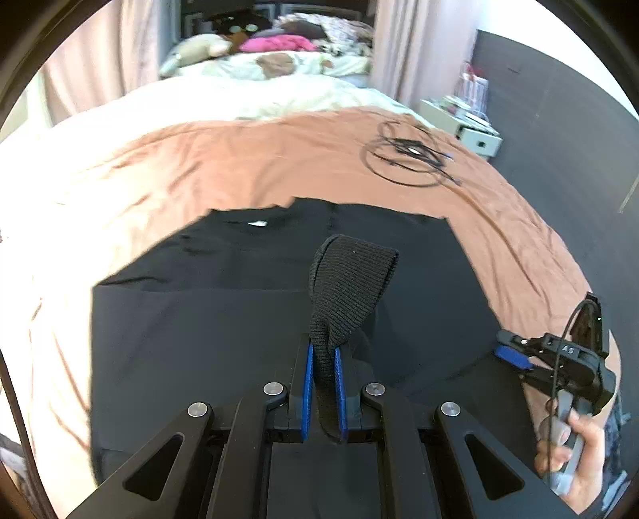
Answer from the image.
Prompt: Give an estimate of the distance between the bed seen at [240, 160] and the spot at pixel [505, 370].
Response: 61.2 centimetres

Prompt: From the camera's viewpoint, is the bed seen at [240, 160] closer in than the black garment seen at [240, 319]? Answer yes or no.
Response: no

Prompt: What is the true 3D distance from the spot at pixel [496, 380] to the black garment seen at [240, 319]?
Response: 32.8 centimetres

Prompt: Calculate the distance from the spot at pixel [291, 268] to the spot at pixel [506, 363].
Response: 32.4 centimetres

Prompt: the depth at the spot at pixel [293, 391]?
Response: 7.8 centimetres

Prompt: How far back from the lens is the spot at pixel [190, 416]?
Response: 5.9 centimetres

